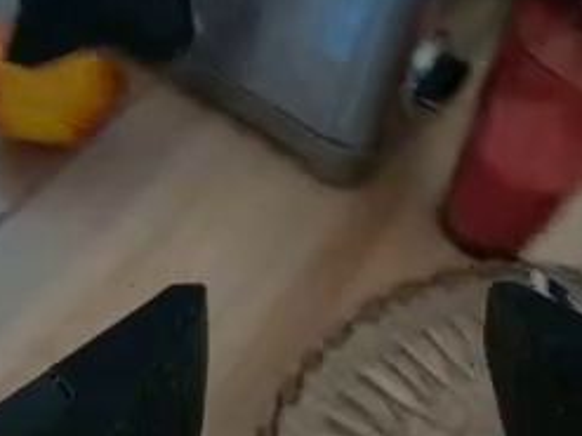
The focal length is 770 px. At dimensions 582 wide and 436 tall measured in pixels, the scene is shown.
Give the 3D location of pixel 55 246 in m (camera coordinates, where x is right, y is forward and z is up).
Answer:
(-0.133, 0.430, -0.016)

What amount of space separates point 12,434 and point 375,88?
15.43 inches

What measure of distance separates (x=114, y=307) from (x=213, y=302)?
0.054m

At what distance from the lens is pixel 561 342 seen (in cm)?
8.5

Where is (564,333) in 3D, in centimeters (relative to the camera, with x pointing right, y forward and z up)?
(3.1, 8.8, -1.3)

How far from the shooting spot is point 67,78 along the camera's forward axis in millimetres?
421

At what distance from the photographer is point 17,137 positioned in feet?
1.431

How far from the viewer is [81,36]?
0.939ft

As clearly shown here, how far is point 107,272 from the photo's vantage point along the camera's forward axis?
1.397 ft

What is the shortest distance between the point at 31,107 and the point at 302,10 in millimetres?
160

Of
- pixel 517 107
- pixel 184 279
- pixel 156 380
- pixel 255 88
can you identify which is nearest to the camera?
pixel 156 380

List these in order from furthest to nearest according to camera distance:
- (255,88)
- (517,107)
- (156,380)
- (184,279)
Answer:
(255,88) → (184,279) → (517,107) → (156,380)

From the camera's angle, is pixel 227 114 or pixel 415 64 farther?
pixel 227 114

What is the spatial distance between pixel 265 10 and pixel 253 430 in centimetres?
23.2

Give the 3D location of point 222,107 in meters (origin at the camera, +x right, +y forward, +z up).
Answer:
(-0.046, 0.513, 0.075)

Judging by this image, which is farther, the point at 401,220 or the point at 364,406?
the point at 401,220

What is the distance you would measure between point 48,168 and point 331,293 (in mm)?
186

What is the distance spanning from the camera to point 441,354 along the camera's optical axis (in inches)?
16.72

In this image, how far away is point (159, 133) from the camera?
492mm

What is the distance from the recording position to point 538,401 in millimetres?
91

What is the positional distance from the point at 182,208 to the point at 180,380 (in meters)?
0.377

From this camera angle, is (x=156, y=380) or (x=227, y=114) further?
(x=227, y=114)

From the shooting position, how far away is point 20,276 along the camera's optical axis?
0.415 m
